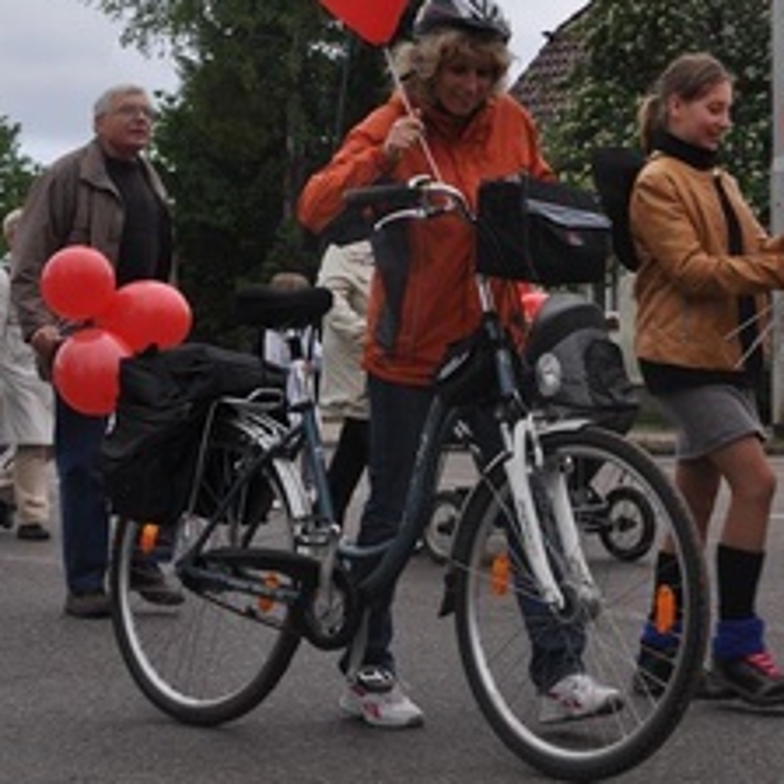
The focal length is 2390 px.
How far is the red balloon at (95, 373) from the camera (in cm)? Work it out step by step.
Edges: (91, 328), (91, 417)
True span ≈ 31.8 cm
Span in pixels = 417 − 328 = 89 px
Distance = focal length × true span / span in pixels = 2390 × 31.8 / 89 = 854.0 cm
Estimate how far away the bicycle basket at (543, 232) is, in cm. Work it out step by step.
Edges: (476, 232), (612, 233)
True span ≈ 33.9 cm
Span in pixels = √((612 − 476)² + (233 − 232)²) = 136 px
Distance = focal length × true span / span in pixels = 2390 × 33.9 / 136 = 595.7 cm
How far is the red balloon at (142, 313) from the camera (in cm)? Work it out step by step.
Edges: (103, 320), (192, 319)
True span ≈ 33.4 cm
Span in pixels = √((192 − 103)² + (320 − 319)²) = 89 px
Distance = focal length × true span / span in pixels = 2390 × 33.4 / 89 = 896.9 cm
